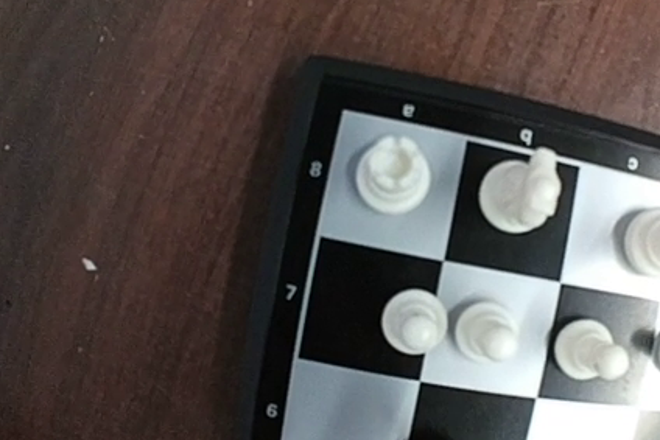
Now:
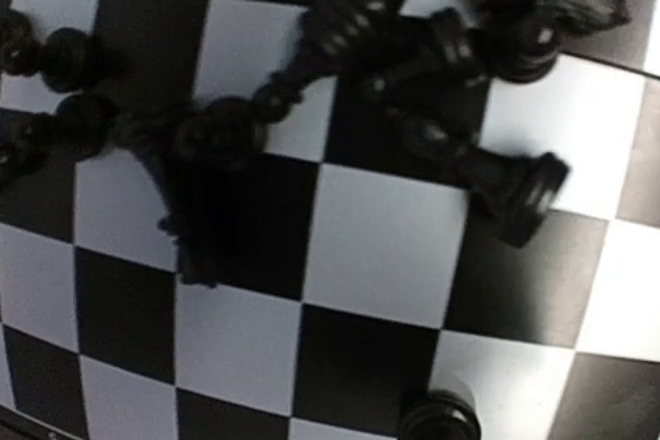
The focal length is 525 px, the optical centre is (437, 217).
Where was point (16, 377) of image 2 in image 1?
out of view
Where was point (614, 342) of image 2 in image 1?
out of view
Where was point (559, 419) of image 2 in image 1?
out of view
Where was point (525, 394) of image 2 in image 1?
out of view
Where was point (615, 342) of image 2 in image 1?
out of view
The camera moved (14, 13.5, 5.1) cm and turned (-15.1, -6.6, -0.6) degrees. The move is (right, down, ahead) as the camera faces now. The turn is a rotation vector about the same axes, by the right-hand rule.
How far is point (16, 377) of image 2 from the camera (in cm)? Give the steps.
Match in image 1: out of view, so can't triangulate
Depth ≈ 12.0 cm
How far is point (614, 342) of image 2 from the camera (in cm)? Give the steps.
Match in image 1: out of view, so can't triangulate
Depth ≈ 11.5 cm
